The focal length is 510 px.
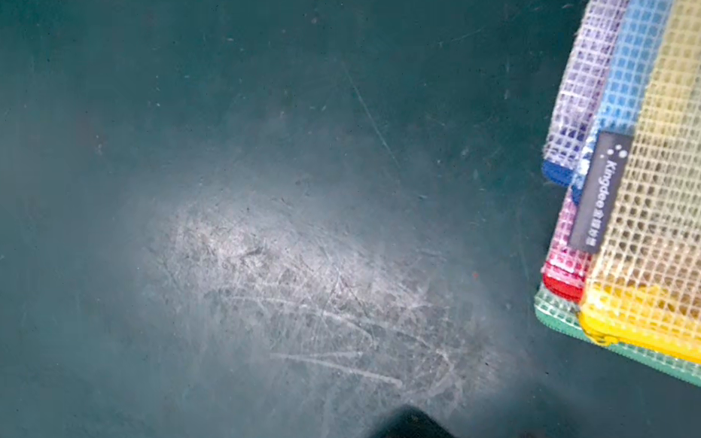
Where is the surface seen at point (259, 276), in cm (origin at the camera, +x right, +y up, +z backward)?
(-4.4, -2.5, -24.0)

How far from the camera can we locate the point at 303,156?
0.719 feet

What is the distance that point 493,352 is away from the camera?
22.6 cm

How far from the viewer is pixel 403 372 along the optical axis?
0.776ft

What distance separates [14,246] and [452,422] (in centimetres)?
25.4

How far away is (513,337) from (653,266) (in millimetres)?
57

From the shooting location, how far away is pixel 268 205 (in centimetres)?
22.9

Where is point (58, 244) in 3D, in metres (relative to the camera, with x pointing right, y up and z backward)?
(-0.168, -0.015, -0.264)

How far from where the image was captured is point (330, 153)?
0.216 meters

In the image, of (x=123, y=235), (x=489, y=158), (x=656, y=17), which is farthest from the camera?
(x=123, y=235)

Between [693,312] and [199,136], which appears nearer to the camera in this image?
[693,312]

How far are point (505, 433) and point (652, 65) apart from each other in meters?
0.141

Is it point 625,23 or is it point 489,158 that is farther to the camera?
point 489,158

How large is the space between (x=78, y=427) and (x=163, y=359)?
9.1 cm

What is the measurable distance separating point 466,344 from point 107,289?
18.4 centimetres

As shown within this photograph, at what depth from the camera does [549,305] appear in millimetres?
208

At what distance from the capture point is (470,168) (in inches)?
8.17

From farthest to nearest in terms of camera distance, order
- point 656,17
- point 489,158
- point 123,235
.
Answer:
point 123,235, point 489,158, point 656,17

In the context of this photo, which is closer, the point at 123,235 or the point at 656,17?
the point at 656,17

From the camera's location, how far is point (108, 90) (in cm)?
23.0

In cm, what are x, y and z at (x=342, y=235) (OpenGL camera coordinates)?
(-0.5, -0.6, -22.5)

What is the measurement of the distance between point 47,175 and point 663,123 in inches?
10.62

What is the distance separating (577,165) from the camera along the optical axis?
0.610 feet
